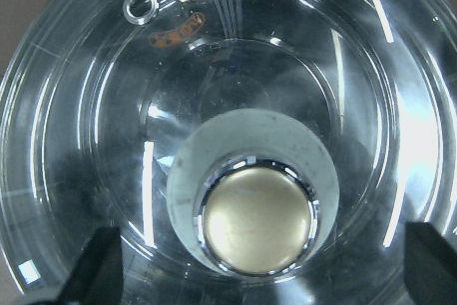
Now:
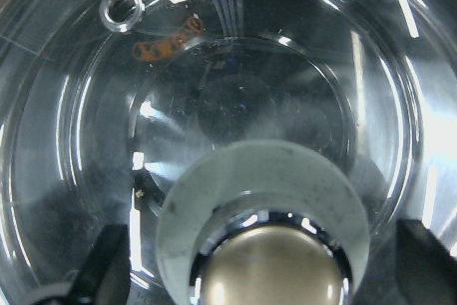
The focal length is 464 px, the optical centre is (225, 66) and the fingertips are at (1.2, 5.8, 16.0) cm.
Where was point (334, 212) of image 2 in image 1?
[310, 167]
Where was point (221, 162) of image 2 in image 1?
[218, 126]
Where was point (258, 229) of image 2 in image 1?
[247, 170]
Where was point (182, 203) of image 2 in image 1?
[187, 159]
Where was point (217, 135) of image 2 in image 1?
[216, 114]
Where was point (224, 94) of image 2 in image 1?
[224, 88]
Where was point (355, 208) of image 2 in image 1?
[327, 164]
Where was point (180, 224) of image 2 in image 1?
[186, 176]
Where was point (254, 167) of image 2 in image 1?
[245, 129]
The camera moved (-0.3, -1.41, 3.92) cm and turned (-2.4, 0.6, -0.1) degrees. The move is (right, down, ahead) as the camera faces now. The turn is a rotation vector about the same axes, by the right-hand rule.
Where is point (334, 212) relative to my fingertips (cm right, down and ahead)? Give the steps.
In image 1: (310, 167)
Lens distortion: small
Without the rotation = (310, 167) rotated by (2.4, -0.6, 0.1) degrees = (304, 147)
Shift in y = 147 - 212 = -65 px
Pixels from centre = 147 - 66 = 81 px
Depth = (focal length * move down - pixels from centre * move ahead) / shift = (464 * (-1.41) - 81 * 3.92) / (-65) = (-654.24 - 317.52) / (-65) = -971.76 / (-65) = 15.0 cm
Right of the camera = (x - centre x) * depth / focal length = (334 - 225) * 15.0 / 464 = 3.5 cm
Down from the camera = (y - centre y) * depth / focal length = (212 - 66) * 15.0 / 464 = 4.7 cm
From the fingertips = (right, down, depth) - fingertips = (3.5, 4.7, 15.0) - (1.2, 5.8, 16.0) = (2.3, -1.1, -1.0) cm
If I closed now, would that point be between the fingertips? maybe
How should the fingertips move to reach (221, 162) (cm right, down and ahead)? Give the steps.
In image 1: (218, 126)
Lens distortion: small
Without the rotation = (218, 126) rotated by (2.4, -0.6, 0.1) degrees = (213, 106)
Shift in y = 106 - 162 = -56 px
Pixels from centre = 106 - 66 = 40 px
Depth = (focal length * move down - pixels from centre * move ahead) / shift = (464 * (-1.41) - 40 * 3.92) / (-56) = (-654.24 - 156.8) / (-56) = -811.04 / (-56) = 14.5 cm
Right of the camera = (x - centre x) * depth / focal length = (221 - 225) * 14.5 / 464 = -0.1 cm
Down from the camera = (y - centre y) * depth / focal length = (162 - 66) * 14.5 / 464 = 3.0 cm
From the fingertips = (right, down, depth) - fingertips = (-0.1, 3.0, 14.5) - (1.2, 5.8, 16.0) = (-1.3, -2.8, -1.5) cm
If I closed now, would that point be between the fingertips? no
